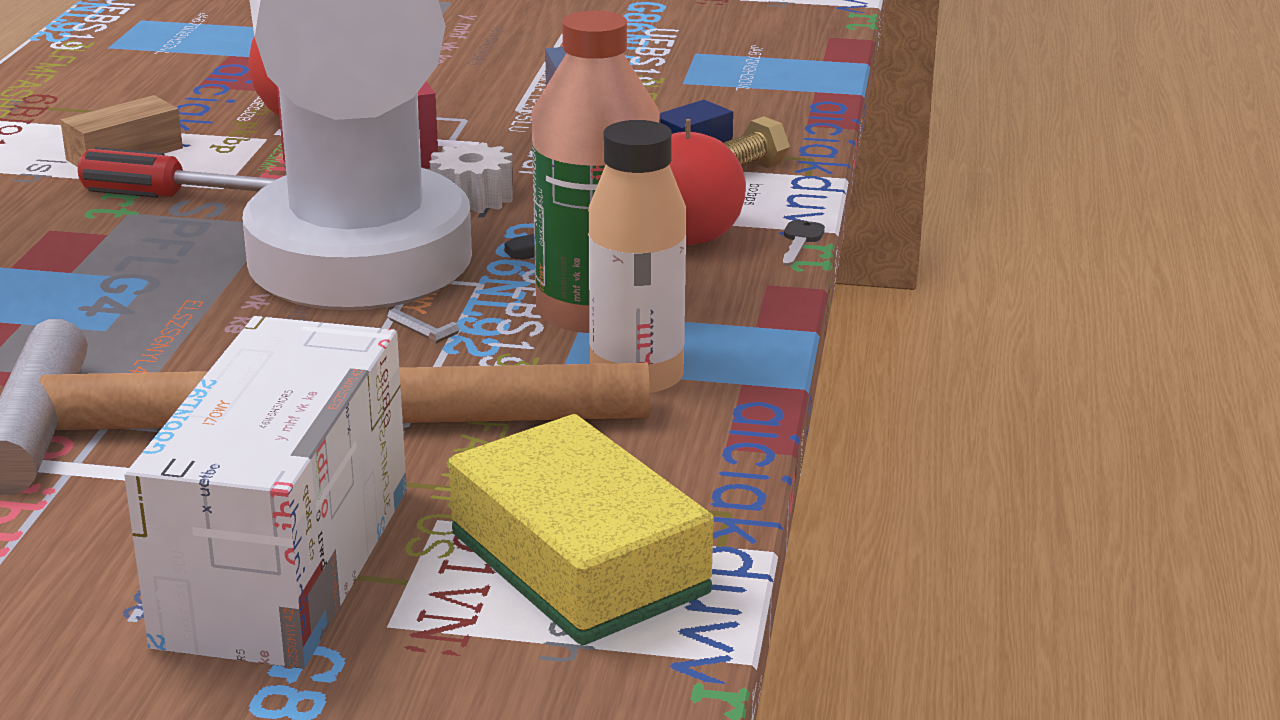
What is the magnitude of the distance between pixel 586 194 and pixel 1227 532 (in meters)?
1.499

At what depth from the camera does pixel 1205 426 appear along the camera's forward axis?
96.21 inches

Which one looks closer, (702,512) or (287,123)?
(702,512)

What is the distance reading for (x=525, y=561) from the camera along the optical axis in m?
0.759

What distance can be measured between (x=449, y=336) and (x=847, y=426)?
152.4 centimetres

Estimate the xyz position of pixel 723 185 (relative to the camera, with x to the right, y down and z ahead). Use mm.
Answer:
(43, -90, 1023)

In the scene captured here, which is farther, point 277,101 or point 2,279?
point 277,101

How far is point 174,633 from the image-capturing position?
0.732 m

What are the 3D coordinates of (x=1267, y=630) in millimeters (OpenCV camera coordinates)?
(654, 282, 2071)

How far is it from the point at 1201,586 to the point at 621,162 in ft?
4.764

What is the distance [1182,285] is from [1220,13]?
1.250 metres

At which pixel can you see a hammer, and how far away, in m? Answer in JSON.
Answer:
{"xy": [154, 397], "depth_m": 0.866}

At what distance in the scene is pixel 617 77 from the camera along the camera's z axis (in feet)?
3.018

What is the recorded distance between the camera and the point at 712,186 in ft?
3.346

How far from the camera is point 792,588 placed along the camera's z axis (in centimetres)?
213.5

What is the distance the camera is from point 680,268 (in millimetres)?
894

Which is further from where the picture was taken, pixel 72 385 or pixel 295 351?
pixel 72 385

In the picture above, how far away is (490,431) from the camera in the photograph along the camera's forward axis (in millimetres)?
881

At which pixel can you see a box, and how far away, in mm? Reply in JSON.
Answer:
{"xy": [269, 491], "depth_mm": 693}
